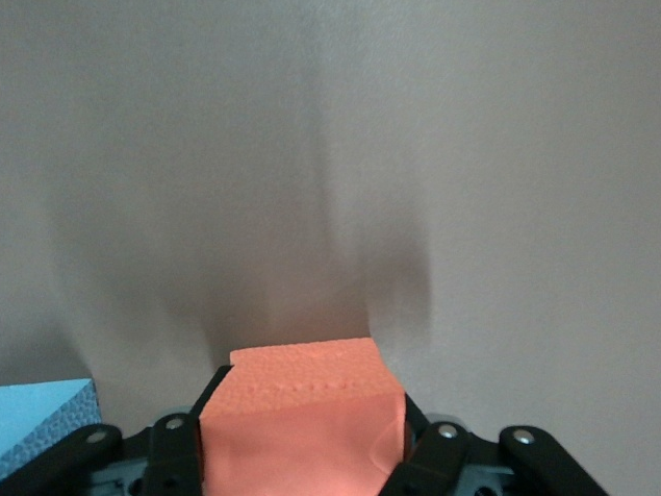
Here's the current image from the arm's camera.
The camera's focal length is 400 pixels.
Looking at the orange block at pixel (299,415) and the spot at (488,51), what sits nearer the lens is the orange block at pixel (299,415).
